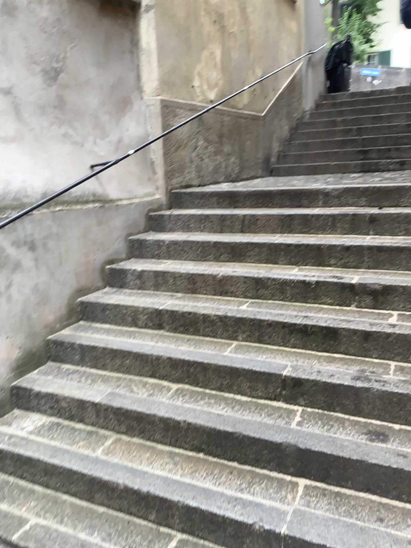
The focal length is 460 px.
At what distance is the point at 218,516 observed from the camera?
1773mm

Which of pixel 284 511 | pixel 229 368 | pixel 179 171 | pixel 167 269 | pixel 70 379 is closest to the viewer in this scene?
pixel 284 511

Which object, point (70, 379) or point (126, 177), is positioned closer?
point (70, 379)

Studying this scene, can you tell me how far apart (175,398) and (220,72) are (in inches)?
147

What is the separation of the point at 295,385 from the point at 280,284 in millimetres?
819

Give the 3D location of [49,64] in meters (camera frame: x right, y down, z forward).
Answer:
(-1.03, -1.35, 3.02)

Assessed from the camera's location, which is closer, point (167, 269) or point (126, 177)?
point (167, 269)

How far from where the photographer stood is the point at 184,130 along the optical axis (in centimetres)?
419

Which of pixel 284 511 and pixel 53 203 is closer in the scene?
pixel 284 511

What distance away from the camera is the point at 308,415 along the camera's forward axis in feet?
6.94

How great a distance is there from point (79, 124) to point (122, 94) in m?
0.59

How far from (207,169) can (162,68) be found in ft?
3.54

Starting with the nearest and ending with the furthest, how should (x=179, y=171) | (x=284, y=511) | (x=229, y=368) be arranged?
(x=284, y=511)
(x=229, y=368)
(x=179, y=171)

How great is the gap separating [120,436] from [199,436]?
44cm

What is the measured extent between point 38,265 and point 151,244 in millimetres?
945

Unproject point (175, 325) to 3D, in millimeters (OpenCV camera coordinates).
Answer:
(-180, 356, 2832)

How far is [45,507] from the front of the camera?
206 cm

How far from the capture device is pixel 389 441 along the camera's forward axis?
75.0 inches

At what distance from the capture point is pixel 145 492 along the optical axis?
1.93 m

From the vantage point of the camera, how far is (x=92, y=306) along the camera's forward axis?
119 inches

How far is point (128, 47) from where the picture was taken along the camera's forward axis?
3713mm

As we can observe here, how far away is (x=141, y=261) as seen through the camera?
3.27 m

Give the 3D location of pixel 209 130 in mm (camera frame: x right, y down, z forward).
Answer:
(52, -1380, 4590)
